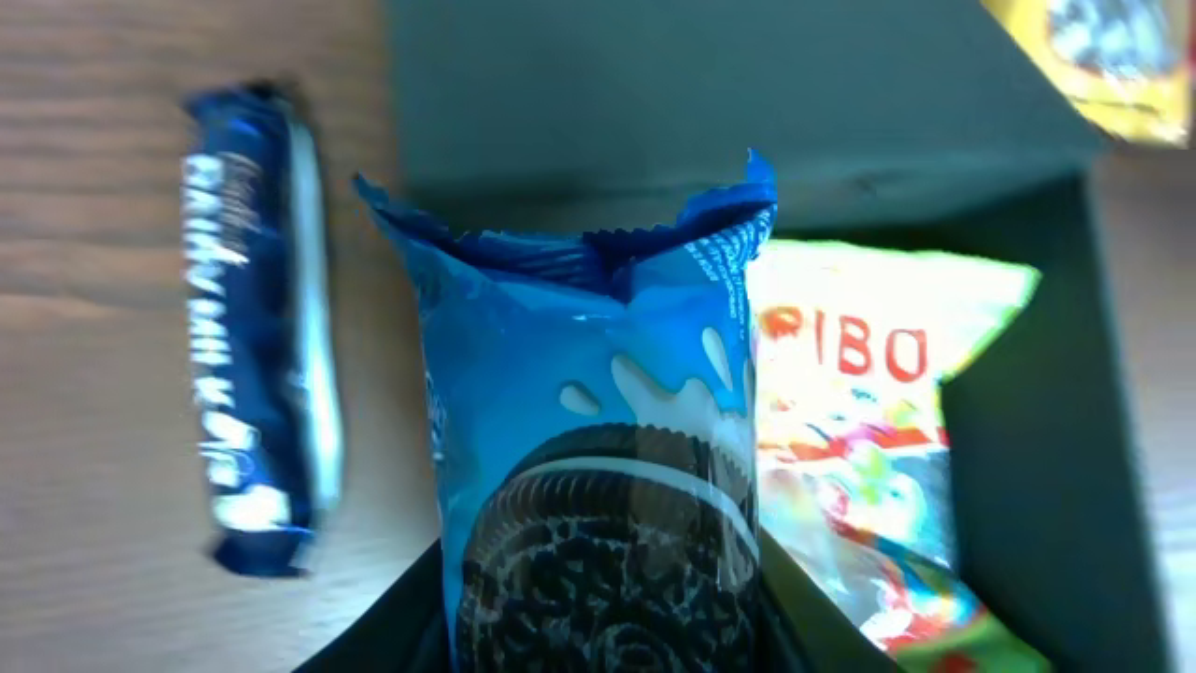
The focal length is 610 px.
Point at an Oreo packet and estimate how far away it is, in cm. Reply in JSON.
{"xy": [587, 326], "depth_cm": 6.2}
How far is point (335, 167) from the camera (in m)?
0.21
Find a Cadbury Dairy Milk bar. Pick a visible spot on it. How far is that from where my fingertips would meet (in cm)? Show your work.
Where the fingertips would meet: pixel (596, 552), depth ~ 9.5 cm
Cadbury Dairy Milk bar: pixel (264, 382), depth ~ 17.5 cm
Ahead = object depth - fingertip depth = 17.5 - 9.5 = 8.0 cm
Right of the fingertips ~ -9.7 cm
Down from the fingertips ~ -2.1 cm
Straight-line distance = sqrt(ahead**2 + right**2 + down**2) = sqrt(8.0**2 + (-9.7)**2 + (-2.1)**2) = 12.7 cm
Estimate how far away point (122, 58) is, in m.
0.19
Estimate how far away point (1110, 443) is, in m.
0.18
